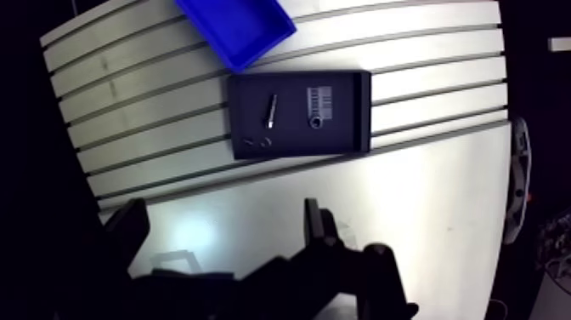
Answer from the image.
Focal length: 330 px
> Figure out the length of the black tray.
20.8 centimetres
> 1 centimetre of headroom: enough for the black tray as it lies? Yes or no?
No
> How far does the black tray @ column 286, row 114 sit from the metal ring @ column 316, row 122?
4.7 centimetres
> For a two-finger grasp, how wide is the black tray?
12.7 centimetres
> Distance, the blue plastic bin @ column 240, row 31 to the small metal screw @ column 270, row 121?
14.2 centimetres
